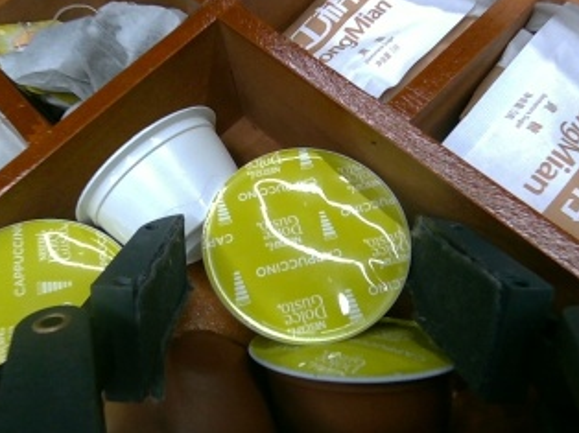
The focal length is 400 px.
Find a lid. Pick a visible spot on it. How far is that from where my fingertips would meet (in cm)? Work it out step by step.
Where the fingertips would meet: pixel (294, 246), depth ≈ 11.2 cm
Lid: pixel (308, 234), depth ≈ 8.6 cm
Ahead = object depth - fingertip depth = 8.6 - 11.2 = -2.6 cm
Right of the fingertips ≈ 0.1 cm
Down from the fingertips ≈ -0.4 cm
Distance = √(ahead² + right² + down²) = √((-2.6)² + 0.1² + (-0.4)²) = 2.6 cm
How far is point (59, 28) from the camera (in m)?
0.122
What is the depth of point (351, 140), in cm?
10.7
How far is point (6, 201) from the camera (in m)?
0.107
